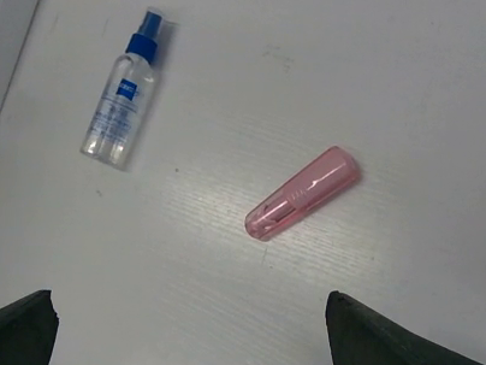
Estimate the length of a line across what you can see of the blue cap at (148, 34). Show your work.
Physical size: about 3.6 cm
Edge pixels: (139, 54), (158, 15)
Size in the image = sqrt((158 - 139)^2 + (54 - 15)^2) = 43 px
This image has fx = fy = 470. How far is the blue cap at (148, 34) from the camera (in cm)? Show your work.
Distance = focal length * physical size / size in the image = 470 * 3.6 / 43 = 39.3 cm
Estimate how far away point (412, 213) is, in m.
0.297
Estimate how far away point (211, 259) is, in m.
0.353
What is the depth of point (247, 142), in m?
0.351
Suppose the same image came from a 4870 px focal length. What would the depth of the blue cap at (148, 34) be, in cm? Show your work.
Distance = focal length * physical size / size in the image = 4870 * 3.6 / 43 = 407.7 cm
